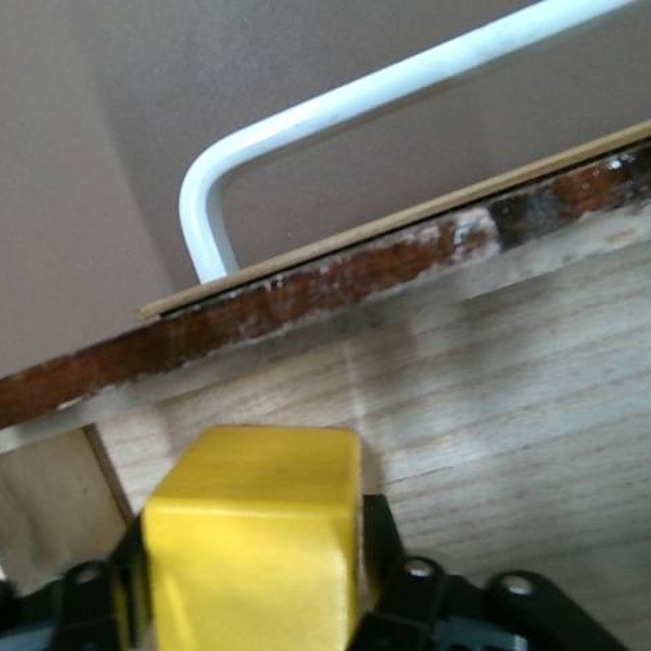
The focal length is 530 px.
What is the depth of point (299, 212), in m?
0.261
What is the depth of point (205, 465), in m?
0.142
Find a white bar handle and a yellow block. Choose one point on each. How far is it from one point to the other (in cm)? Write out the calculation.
White bar handle: at (212, 254), depth ≈ 12.4 cm
Yellow block: at (251, 535), depth ≈ 12.1 cm
Gap across the image ≈ 6.6 cm
Depth gap = 12.4 - 12.1 = 0.3 cm
Total distance = √(gap across the image² + depth gap²) = √(6.6² + 0.3²) = 6.6 cm
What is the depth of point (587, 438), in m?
0.154
